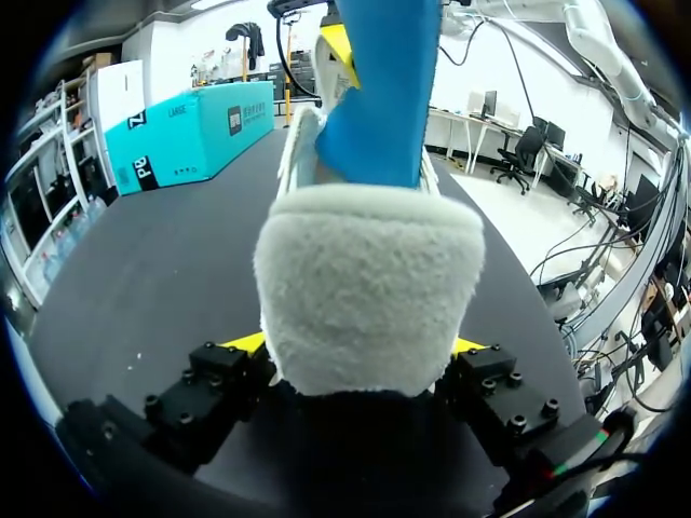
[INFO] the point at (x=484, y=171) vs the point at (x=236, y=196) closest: The point at (x=236, y=196).
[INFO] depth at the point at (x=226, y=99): 29.1 centimeters.
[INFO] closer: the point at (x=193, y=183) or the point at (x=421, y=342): The point at (x=421, y=342).
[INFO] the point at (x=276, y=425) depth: 9.0 centimeters.
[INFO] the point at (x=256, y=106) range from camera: 42.6 centimeters.
